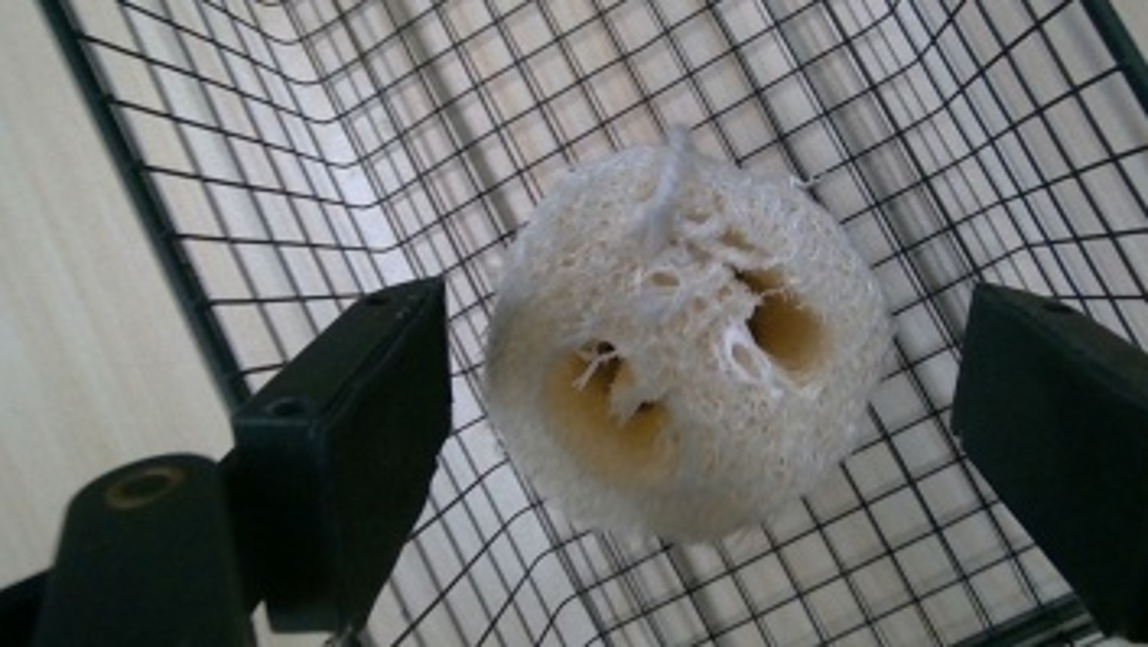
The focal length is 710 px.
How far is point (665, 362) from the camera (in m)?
0.104
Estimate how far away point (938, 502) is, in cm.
17.5
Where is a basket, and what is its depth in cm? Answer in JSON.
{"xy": [362, 47], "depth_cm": 19.7}
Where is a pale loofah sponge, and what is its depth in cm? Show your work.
Pixel: (687, 339)
Edges: (507, 269), (860, 435)
Span in the image = √((860 − 507)² + (435 − 269)²) = 390 px
True span ≈ 5.9 cm
Depth = focal length × true span / span in the image = 710 × 5.9 / 390 = 10.7 cm
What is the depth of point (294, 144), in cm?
20.0
